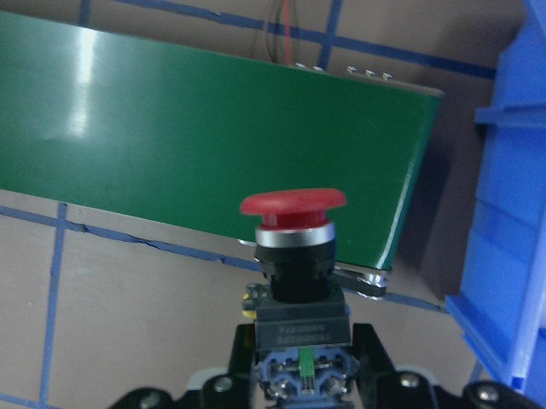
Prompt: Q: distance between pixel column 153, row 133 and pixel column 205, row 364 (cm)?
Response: 27 cm

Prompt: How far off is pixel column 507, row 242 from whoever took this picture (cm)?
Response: 32 cm

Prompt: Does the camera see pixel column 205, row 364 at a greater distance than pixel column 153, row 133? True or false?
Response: True

